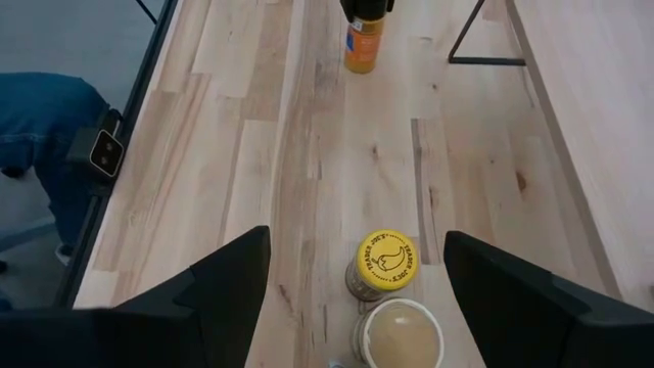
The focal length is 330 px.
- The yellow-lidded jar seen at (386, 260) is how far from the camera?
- Approximately 25.9 cm
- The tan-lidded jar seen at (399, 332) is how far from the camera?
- Approximately 23.9 cm
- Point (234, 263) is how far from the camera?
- Approximately 7.8 cm
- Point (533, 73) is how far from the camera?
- Approximately 30.6 cm
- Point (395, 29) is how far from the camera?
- Approximately 52.0 cm
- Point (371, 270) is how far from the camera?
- Approximately 25.7 cm
